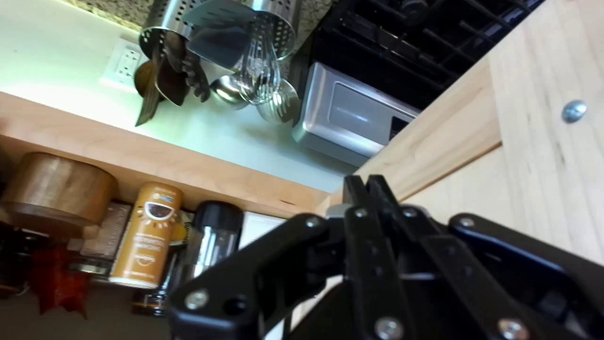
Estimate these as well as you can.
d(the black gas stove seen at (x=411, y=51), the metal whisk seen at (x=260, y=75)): 41 centimetres
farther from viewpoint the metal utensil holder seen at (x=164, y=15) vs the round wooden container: The metal utensil holder
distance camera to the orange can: 37 centimetres
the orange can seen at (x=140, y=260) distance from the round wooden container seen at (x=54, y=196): 10 centimetres
